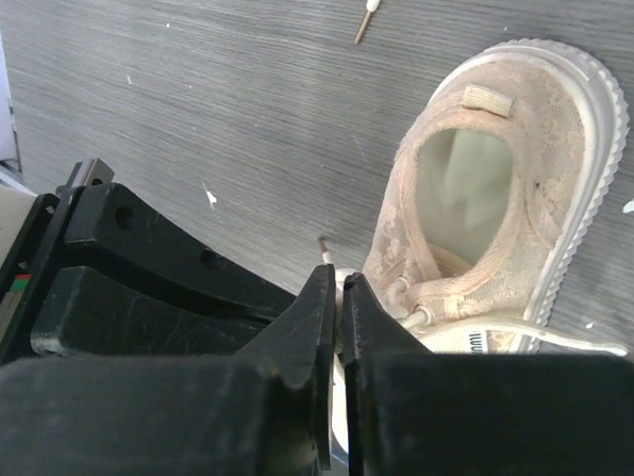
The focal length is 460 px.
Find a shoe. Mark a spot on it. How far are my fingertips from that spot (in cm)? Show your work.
Where the fingertips would meet: at (340, 282), depth ~ 14.9 cm
Shoe: at (513, 145), depth ~ 13.5 cm
Forward = object depth - fingertip depth = 13.5 - 14.9 = -1.4 cm
Right of the fingertips ~ 5.1 cm
Down from the fingertips ~ -4.2 cm
Distance = sqrt(forward**2 + right**2 + down**2) = sqrt((-1.4)**2 + 5.1**2 + (-4.2)**2) = 6.8 cm
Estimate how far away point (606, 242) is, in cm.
20.8
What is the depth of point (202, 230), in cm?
37.2
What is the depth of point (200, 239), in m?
0.38
